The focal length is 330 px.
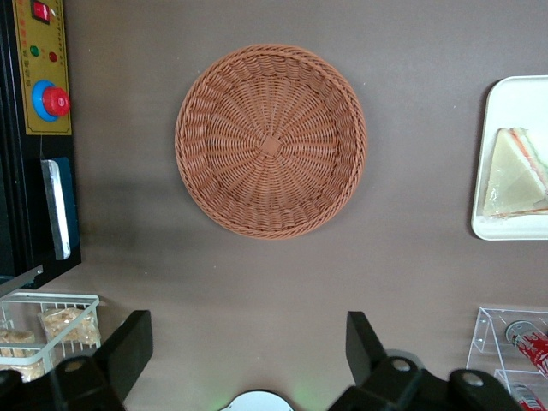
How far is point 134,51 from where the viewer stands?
532mm

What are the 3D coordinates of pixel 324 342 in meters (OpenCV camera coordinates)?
(0.096, 0.262, 0.653)

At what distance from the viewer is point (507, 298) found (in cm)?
60.7

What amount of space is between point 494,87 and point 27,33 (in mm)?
676

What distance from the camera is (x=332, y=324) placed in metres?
0.642

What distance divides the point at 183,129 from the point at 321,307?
40.5 cm

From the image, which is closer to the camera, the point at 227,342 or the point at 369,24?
the point at 369,24

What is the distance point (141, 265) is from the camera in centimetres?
63.1

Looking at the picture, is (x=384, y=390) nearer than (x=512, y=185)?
Yes

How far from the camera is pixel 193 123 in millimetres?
520

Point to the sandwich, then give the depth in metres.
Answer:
(514, 174), 0.508 metres

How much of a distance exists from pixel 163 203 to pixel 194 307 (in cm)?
21.5

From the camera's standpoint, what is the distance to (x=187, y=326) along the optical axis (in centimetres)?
66.1

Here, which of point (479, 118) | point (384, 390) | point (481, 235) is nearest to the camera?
point (384, 390)

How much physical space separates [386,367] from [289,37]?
1.704 feet

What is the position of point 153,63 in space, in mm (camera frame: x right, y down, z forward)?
(-199, -237, 535)

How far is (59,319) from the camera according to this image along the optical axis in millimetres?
627

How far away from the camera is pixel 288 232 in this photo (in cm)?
53.6
